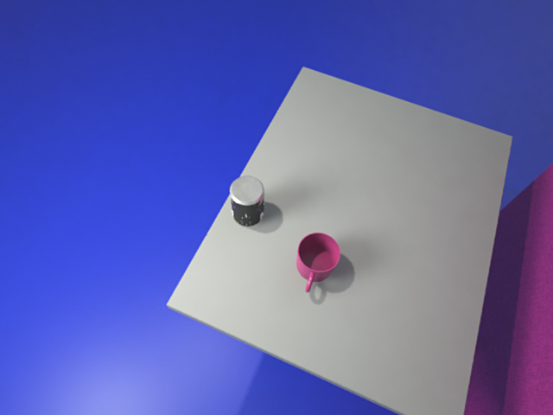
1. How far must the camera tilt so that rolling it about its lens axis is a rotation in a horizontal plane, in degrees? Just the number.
29
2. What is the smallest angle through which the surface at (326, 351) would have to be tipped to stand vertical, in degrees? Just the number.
90
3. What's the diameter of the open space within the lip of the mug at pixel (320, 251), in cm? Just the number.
8.6
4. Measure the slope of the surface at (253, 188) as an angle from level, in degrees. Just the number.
0
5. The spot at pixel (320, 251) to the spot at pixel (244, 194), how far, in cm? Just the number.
22.0
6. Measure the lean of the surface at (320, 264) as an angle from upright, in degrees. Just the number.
90
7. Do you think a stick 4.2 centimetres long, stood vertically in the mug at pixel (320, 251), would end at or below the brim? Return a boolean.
True
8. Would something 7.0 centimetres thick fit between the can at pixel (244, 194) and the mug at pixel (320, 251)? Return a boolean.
True
